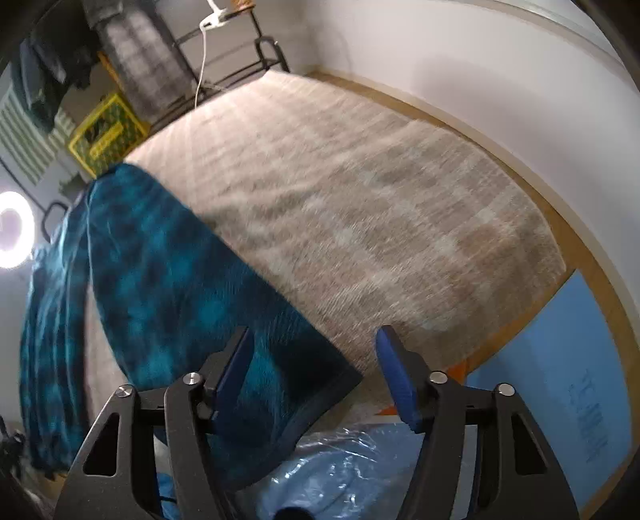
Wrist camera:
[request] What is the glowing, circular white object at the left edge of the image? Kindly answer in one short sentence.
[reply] It appears to be a ring-shaped lamp.
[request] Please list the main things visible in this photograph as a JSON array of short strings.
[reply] ["robot gripper jaws", "plaid fabric", "large woven cloth", "clear plastic", "blue flat sheet or packet", "glowing white ring", "yellow and dark green box-like item", "white cable", "hanging garments", "white wall", "wooden floor"]
[request] Is it the beige woven cover at [380, 200] or the spot at [209, 103] that's closer to the camera?
[reply] the beige woven cover at [380, 200]
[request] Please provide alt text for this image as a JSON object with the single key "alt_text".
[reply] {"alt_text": "Wide-angle view from a gripper with two dark jaws in front of a teal and black plaid cloth and a large beige checked cloth in a room with white walls."}
